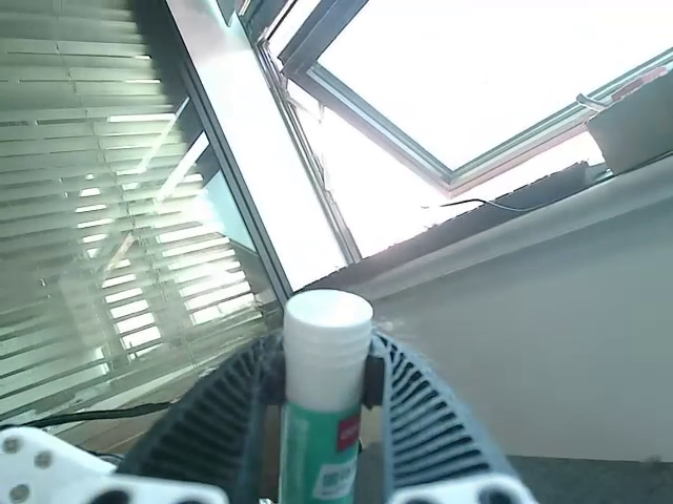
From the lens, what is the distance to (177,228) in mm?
887

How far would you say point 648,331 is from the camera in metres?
0.440

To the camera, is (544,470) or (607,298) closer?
(607,298)

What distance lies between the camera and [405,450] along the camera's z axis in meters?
0.086

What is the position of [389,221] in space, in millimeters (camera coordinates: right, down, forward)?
(97, -75, 1126)

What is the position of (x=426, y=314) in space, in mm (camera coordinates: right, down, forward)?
(105, 84, 640)

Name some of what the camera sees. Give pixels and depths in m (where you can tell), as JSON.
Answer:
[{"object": "window", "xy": [505, 75]}, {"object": "stick", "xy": [321, 420], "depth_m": 0.116}]

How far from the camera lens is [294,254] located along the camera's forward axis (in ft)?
3.090

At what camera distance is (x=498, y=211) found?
0.491m

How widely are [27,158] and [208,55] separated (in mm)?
406

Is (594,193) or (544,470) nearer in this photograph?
(594,193)

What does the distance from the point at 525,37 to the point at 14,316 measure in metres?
0.976

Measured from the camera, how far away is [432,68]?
3.332 ft

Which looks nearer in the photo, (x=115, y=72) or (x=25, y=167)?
(x=25, y=167)

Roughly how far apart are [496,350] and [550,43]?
617mm

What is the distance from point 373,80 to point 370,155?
17.5 centimetres

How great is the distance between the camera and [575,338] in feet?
1.621

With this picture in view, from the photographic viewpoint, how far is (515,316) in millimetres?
540
